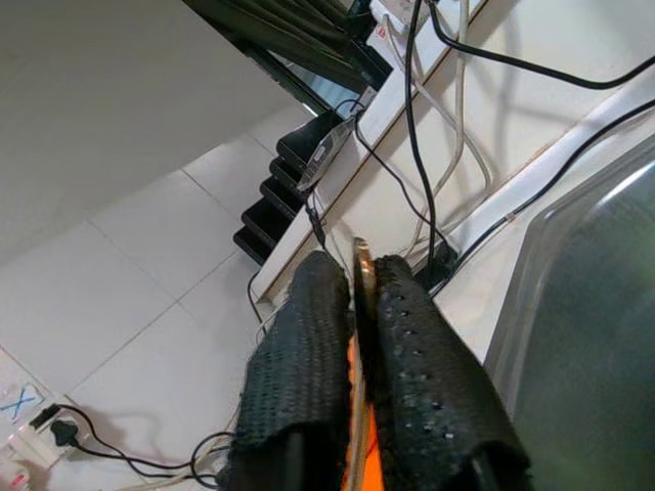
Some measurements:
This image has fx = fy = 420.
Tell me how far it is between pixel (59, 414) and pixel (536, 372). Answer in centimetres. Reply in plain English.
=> Pixel (59, 414) and pixel (536, 372) sit about 80.8 centimetres from each other.
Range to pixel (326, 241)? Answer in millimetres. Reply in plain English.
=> The distance between the lens and pixel (326, 241) is 778 millimetres.
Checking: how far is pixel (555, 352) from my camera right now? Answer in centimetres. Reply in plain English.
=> The range from the camera to pixel (555, 352) is 30.9 centimetres.
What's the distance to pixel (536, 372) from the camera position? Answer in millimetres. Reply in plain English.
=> From where the picture was taken, pixel (536, 372) is about 291 millimetres away.
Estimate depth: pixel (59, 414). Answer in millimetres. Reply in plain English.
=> From where the picture was taken, pixel (59, 414) is about 731 millimetres away.
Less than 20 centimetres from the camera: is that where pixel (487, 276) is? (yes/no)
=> No
